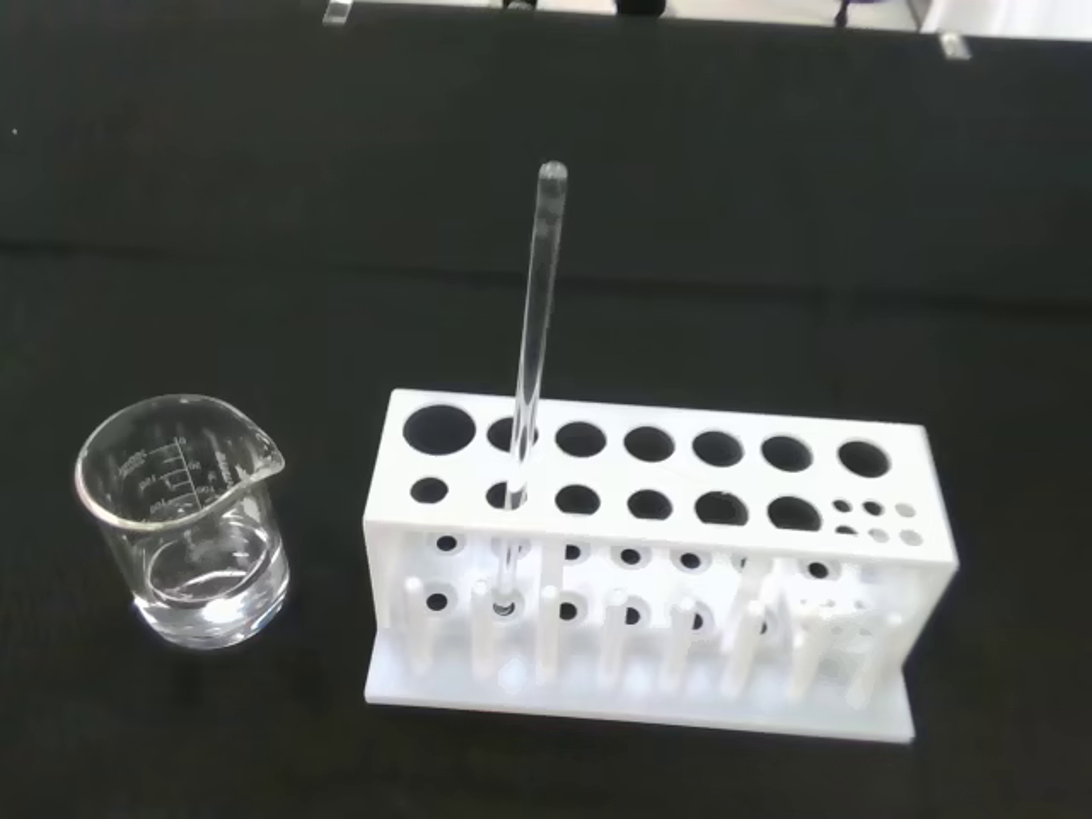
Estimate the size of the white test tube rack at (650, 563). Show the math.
Real span ≈ 22.7 cm
Edges: (365, 545), (945, 586)
Apparent span = sqrt((945 - 365)^2 + (586 - 545)^2) = 581 px
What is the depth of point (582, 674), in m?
0.449
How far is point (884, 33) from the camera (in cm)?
86.0
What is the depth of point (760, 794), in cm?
42.4
